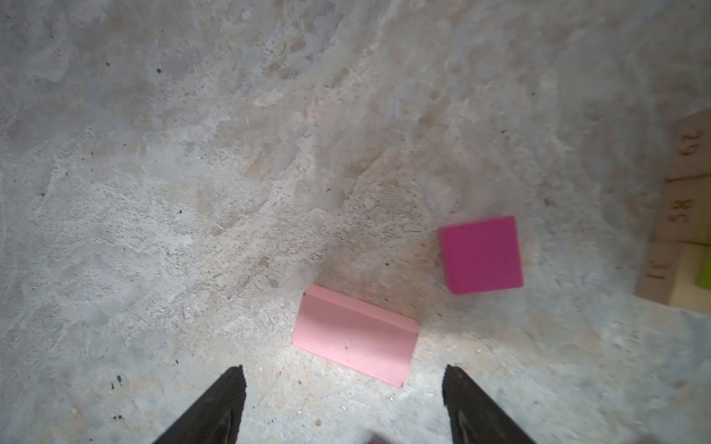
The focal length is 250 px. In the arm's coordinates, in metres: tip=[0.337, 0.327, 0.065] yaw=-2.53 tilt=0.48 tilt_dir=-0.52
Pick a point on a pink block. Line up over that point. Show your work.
Pink block: pixel (355, 335)
Going straight down, the gripper lands at: (354, 344)
Error right in the picture: about 0.001 m
Error up in the picture: about 0.004 m
Picture right, in the arm's axes = (cos(yaw), sin(yaw)) = (cos(-2.53), sin(-2.53)) = (-0.819, -0.574)
Picture up, in the arm's axes = (-sin(yaw), cos(yaw)) = (0.574, -0.819)
Move = error right * picture right + error up * picture up = 0.001 * (-0.819, -0.574) + 0.004 * (0.574, -0.819) = (0.001, -0.004) m
Goal = tip + move = (0.337, 0.327) + (0.001, -0.004) = (0.338, 0.323) m
Length of the move = sqrt(0.001^2 + (-0.004)^2) = 0.004 m
Lined up already (within 0.02 m)? 0.004 < 0.02, so yes
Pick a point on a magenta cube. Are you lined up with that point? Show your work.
Magenta cube: pixel (480, 254)
Going straight down, the gripper lands at: (354, 344)
Error right in the picture: about 0.057 m
Error up in the picture: about 0.043 m
Picture right, in the arm's axes = (cos(yaw), sin(yaw)) = (cos(-2.53), sin(-2.53)) = (-0.819, -0.574)
Picture up, in the arm's axes = (-sin(yaw), cos(yaw)) = (0.574, -0.819)
Move = error right * picture right + error up * picture up = 0.057 * (-0.819, -0.574) + 0.043 * (0.574, -0.819) = (-0.022, -0.068) m
Goal = tip + move = (0.337, 0.327) + (-0.022, -0.068) = (0.315, 0.259) m
Length of the move = sqrt((-0.022)^2 + (-0.068)^2) = 0.071 m
Lined up (within 0.02 m)? 0.071 >= 0.02, so no
